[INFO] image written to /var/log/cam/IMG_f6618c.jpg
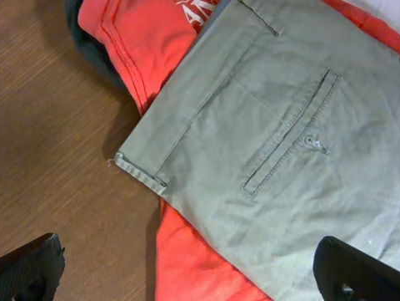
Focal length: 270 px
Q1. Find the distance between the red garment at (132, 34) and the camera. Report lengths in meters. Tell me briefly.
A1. About 0.206 metres.

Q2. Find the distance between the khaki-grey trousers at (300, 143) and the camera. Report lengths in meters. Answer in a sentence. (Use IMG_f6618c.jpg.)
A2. The depth is 0.242 metres.

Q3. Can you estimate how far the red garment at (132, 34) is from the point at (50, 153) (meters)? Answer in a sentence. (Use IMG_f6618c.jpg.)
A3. I'd say 0.130 metres.

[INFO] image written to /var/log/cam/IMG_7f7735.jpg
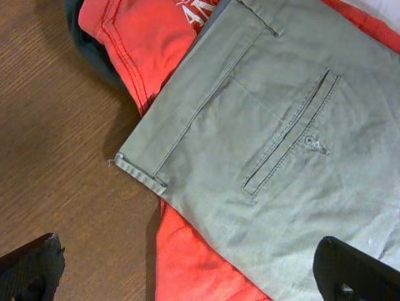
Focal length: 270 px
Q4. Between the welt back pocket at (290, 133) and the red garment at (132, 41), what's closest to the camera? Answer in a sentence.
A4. The red garment is nearer.

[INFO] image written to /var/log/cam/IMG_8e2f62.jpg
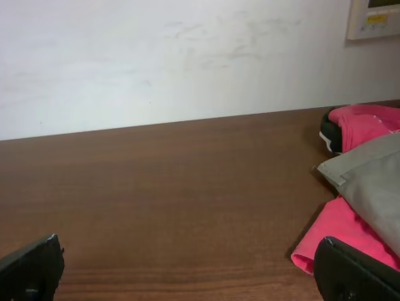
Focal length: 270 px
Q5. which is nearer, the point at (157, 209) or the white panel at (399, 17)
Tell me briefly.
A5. Should be the point at (157, 209).

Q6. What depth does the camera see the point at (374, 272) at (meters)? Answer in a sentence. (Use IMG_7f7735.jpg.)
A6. The camera is 0.069 metres from the point at (374, 272).

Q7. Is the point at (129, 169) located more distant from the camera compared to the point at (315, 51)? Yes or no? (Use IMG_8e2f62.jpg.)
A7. no

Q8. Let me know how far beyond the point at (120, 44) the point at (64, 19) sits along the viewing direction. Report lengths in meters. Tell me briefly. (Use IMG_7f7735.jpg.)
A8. 0.054 metres farther.

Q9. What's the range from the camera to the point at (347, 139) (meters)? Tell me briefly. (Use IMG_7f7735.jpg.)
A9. Maybe 0.249 metres.

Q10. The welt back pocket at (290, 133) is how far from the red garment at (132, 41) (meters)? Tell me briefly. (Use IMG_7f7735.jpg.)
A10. About 0.152 metres.

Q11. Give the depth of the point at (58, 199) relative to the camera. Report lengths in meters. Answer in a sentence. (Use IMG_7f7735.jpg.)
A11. It's about 0.237 metres away.

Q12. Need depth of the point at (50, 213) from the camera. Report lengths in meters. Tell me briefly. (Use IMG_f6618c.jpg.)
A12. Estimated at 0.234 metres.

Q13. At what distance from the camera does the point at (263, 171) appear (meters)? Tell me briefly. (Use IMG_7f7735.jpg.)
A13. 0.239 metres.

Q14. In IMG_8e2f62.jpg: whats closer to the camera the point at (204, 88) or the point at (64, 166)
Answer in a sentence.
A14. The closer one is the point at (64, 166).

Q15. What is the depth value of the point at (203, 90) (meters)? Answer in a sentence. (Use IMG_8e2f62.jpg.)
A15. The camera is 0.599 metres from the point at (203, 90).

